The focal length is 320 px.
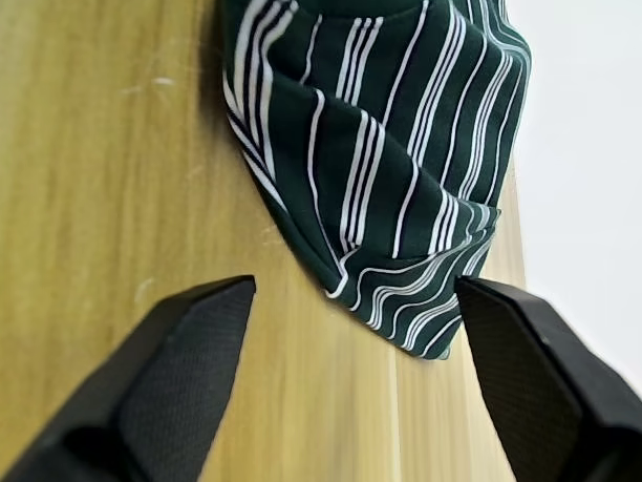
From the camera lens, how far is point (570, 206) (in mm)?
566

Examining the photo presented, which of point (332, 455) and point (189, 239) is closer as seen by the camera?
point (189, 239)

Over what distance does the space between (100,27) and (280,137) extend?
6.3 cm

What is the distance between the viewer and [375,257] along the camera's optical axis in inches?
6.79

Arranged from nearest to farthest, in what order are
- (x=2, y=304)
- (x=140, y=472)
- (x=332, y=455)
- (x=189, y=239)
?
(x=140, y=472)
(x=2, y=304)
(x=189, y=239)
(x=332, y=455)

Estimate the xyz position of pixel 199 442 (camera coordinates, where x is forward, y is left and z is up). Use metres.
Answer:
(0.067, 0.026, -0.044)

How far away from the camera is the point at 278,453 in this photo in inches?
5.05

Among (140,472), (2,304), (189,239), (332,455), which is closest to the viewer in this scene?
(140,472)

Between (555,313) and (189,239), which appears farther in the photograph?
(189,239)

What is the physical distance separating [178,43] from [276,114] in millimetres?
39

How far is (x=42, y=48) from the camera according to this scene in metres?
0.09

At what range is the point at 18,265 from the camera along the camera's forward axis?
0.08 m

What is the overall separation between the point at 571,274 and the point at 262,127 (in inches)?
25.57

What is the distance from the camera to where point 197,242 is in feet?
0.37

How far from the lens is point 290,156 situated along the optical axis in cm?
13.5

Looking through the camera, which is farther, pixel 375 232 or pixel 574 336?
pixel 375 232

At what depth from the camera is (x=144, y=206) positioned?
0.330 ft

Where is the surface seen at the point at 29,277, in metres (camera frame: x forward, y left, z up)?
(0.079, 0.072, -0.009)

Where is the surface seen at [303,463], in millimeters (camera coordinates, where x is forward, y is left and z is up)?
(139, 8, -100)

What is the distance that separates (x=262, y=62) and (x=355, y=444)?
18.9cm

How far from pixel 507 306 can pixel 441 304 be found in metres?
0.17

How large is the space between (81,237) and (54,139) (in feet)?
0.09

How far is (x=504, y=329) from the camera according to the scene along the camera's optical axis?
0.226ft
